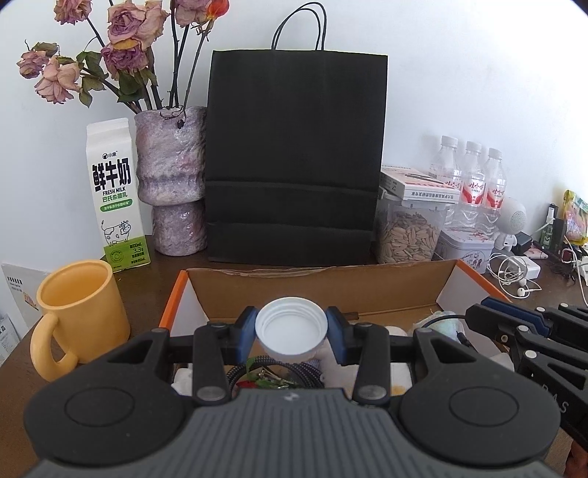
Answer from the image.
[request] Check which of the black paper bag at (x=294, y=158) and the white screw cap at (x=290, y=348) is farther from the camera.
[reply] The black paper bag
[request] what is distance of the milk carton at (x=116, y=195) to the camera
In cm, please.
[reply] Around 33.9 cm
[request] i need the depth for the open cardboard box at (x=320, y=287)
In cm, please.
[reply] Around 29.3 cm
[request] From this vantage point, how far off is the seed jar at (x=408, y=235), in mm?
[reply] Around 406 mm
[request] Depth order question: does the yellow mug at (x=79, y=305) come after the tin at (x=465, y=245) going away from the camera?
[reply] Nope
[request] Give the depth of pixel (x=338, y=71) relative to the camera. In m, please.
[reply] Around 0.322 m
